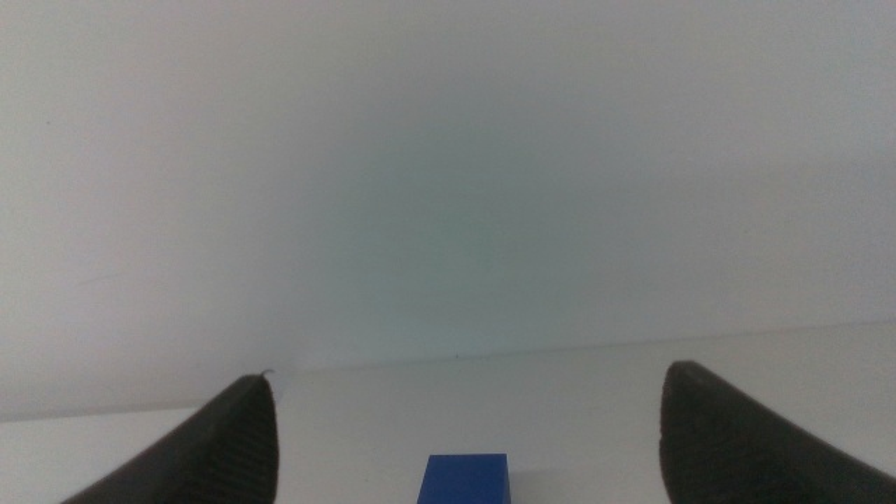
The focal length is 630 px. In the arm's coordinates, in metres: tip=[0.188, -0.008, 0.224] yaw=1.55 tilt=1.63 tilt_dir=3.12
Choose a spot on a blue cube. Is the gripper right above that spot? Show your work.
Blue cube: at (466, 475)
Spot straight below the gripper: below the picture
Gap right in the picture ≈ -0.007 m
Gap up in the picture ≈ 0.223 m
Picture right, in the arm's axes = (cos(yaw), sin(yaw)) = (cos(1.55), sin(1.55)) = (0.021, 1.000)
Picture up, in the arm's axes = (-sin(yaw), cos(yaw)) = (-1.000, 0.021)
Move = gap right × picture right + gap up × picture up = -0.007 × (0.021, 1.000) + 0.223 × (-1.000, 0.021) = (-0.223, -0.002) m
New position = tip + move = (0.188, -0.008) + (-0.223, -0.002) = (-0.035, -0.010) m
Distance to move = √((-0.223)² + (-0.002)²) = 0.223 m
Lined up (within 0.02 m)? 0.223 ≥ 0.02, so no
